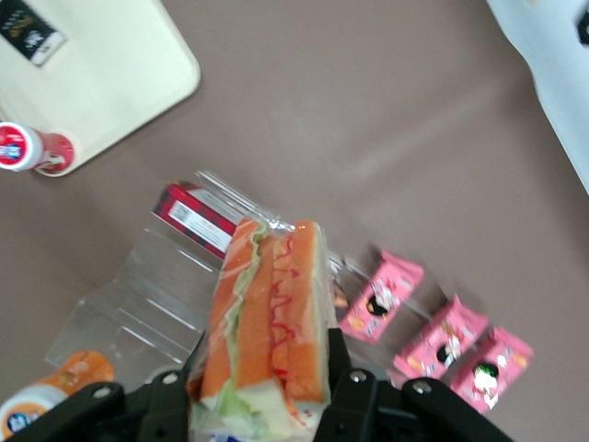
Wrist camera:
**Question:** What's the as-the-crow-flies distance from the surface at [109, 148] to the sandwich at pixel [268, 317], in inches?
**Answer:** 18.2 in

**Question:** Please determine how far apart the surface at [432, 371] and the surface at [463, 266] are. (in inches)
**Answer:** 6.0 in

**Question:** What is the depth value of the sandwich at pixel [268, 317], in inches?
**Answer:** 4.9 in

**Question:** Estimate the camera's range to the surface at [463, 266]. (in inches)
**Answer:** 19.9 in

